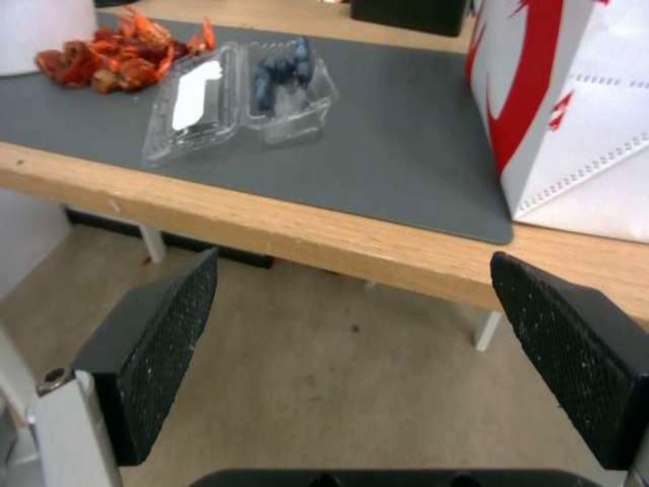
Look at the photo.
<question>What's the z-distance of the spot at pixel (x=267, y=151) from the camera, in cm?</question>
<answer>35.4 centimeters</answer>
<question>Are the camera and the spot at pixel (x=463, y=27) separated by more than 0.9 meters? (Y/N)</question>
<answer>N</answer>
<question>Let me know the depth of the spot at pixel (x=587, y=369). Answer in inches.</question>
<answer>3.1 inches</answer>
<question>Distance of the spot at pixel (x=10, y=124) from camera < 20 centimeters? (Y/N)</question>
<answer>N</answer>
